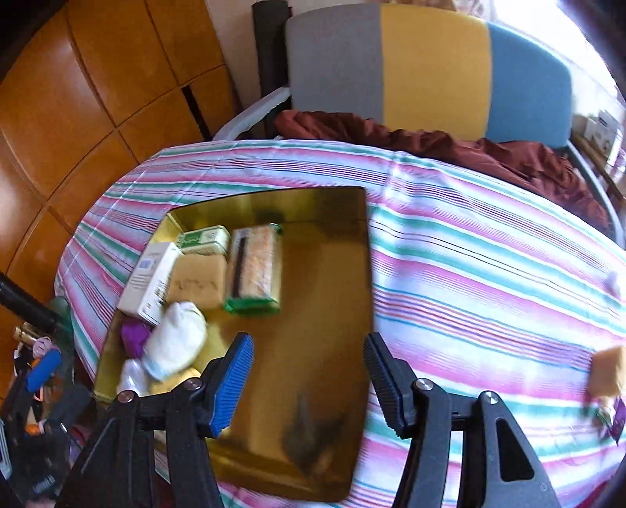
Input: Guess how far the striped tablecloth at (470, 254) is from the lens.
Output: ~22.9 cm.
Input: So how far away from us is the white carton at (151, 279) in this picture?
Output: ~22.4 cm.
Input: Order the small green box at (204, 240) and the surface at (475, 358) by distance to the camera: which is closest?
Output: The surface at (475, 358).
Input: How far is the rolled white cloth at (176, 344) from where the picture was taken?
Output: ~18.6 cm.
Input: The cracker packet at (256, 270) farther than the gold tin at (333, 391) by?
Output: ~5.9 cm.
Input: What is the depth value of the tan sponge block at (198, 281)?
Output: ~23.9 cm.
